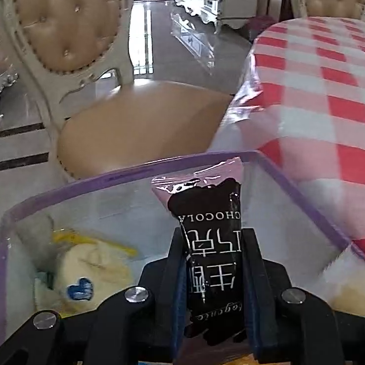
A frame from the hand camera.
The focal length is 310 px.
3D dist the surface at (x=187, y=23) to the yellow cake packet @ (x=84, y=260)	370.4cm
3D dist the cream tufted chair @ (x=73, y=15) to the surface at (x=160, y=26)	298.7cm
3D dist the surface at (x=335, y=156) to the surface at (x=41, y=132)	162.6cm
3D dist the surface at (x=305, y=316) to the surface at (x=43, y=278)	25.5cm
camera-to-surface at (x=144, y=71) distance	234.5cm
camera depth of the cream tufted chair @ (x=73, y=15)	70.2cm
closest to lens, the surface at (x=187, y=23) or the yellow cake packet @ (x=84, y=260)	the yellow cake packet @ (x=84, y=260)
